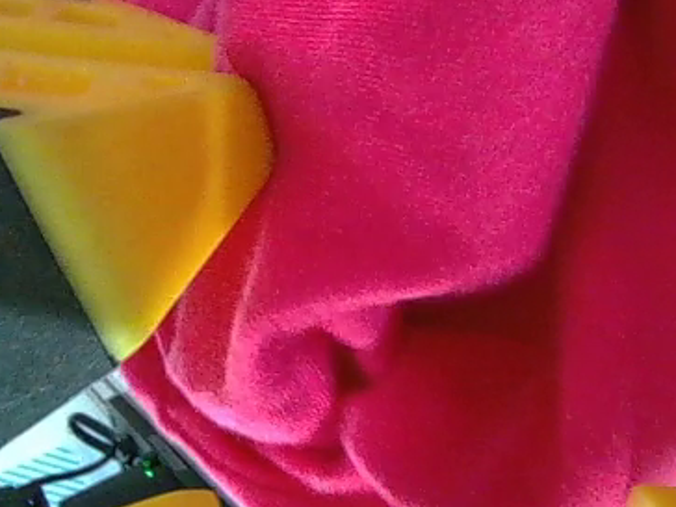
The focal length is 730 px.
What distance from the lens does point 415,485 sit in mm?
122

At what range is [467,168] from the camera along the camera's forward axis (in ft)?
0.34

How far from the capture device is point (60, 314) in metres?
0.10

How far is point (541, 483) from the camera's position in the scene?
118 millimetres

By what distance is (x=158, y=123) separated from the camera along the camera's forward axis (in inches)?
3.79

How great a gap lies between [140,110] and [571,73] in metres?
0.06

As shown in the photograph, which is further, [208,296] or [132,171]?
[208,296]

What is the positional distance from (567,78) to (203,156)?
52 millimetres

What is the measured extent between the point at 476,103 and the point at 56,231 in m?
0.06

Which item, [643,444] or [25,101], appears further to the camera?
[643,444]

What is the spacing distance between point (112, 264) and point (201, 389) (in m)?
0.04

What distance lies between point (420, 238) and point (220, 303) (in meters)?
0.04

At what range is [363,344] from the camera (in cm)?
12.5

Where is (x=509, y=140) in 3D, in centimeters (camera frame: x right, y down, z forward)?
(2.5, -1.6, 10.3)

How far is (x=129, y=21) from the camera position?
4.81 inches

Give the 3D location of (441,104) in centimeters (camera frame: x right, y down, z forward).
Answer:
(1.5, -2.1, 10.2)

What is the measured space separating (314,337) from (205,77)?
1.78 inches

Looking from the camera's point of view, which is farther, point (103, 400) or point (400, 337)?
point (103, 400)

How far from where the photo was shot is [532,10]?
96 millimetres

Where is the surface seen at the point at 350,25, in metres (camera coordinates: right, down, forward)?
(0.002, -0.031, 0.100)

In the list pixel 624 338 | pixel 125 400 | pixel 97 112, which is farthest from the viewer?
pixel 125 400

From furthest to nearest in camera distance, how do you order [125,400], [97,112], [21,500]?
[125,400] > [21,500] > [97,112]

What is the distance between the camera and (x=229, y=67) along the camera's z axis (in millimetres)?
112
